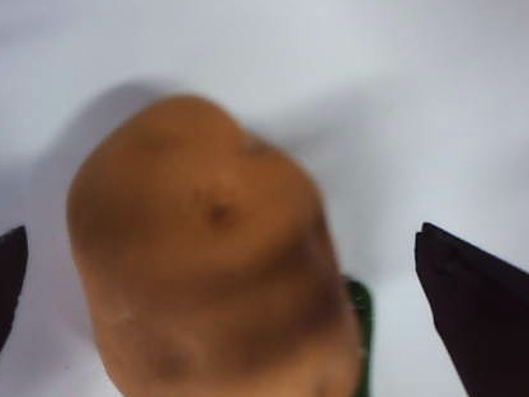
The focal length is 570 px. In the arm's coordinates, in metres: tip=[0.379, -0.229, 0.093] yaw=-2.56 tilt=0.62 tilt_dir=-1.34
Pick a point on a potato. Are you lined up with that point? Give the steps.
Potato: at (208, 269)
Going straight down, the gripper lands at: (219, 266)
Gap right in the image: about -0.003 m
Gap up in the image: about -0.001 m
Image right, in the arm's axes = (cos(yaw), sin(yaw)) = (cos(-2.56), sin(-2.56)) = (-0.836, -0.549)
Image up, in the arm's axes = (-sin(yaw), cos(yaw)) = (0.549, -0.836)
Move = gap right * image right + gap up * image up = -0.003 * (-0.836, -0.549) + (-0.001) * (0.549, -0.836) = (0.002, 0.002) m
New position = tip + move = (0.379, -0.229) + (0.002, 0.002) = (0.381, -0.227) m
Distance to move = sqrt(0.002^2 + 0.002^2) = 0.003 m
Lined up (within 0.02 m)? 0.003 < 0.02, so yes
